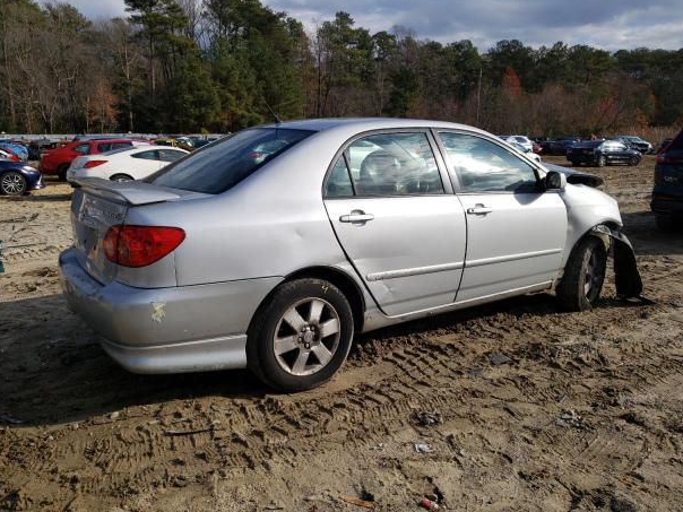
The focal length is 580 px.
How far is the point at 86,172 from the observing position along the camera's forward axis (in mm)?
14028

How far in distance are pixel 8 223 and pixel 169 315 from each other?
8.66 meters

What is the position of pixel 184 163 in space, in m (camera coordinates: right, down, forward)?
(-1.10, -0.65, 4.08)

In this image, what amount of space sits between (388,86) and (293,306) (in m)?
71.7

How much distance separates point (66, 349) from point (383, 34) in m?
80.8

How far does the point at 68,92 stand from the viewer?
5672 cm

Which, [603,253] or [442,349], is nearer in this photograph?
[442,349]

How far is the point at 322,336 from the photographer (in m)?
3.39

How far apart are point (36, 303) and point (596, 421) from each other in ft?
14.9

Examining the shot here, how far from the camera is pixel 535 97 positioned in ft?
234

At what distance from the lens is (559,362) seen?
3973 mm

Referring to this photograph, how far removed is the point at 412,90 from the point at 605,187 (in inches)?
2159

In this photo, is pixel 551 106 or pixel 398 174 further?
pixel 551 106

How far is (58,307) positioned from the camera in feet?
16.2

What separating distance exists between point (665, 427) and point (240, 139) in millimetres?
3153

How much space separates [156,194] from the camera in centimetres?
315

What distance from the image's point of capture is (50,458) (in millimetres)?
2765

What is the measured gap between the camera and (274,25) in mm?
65342

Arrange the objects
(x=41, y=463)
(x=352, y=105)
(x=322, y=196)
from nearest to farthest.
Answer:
(x=41, y=463)
(x=322, y=196)
(x=352, y=105)

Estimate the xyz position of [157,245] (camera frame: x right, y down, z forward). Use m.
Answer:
(-0.91, -0.05, 2.86)

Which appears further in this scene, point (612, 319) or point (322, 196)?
point (612, 319)

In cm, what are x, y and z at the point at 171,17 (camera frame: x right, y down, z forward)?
(-1720, -2413, 5862)

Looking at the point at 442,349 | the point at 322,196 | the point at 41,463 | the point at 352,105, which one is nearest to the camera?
the point at 41,463
